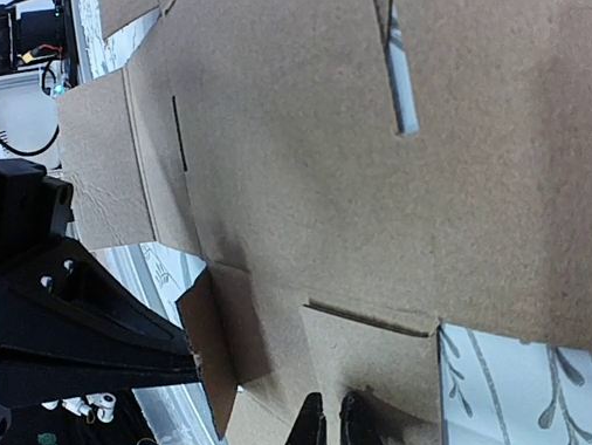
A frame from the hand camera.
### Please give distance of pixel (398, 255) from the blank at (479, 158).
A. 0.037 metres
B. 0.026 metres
B. 0.026 metres

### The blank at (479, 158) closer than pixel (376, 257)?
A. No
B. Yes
B. Yes

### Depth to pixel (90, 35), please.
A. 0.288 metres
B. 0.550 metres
A. 0.288 metres

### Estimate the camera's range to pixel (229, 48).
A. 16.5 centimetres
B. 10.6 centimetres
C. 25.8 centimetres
B. 10.6 centimetres

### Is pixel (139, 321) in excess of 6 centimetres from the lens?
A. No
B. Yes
B. Yes

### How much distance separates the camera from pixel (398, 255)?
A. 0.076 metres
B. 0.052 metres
A. 0.076 metres

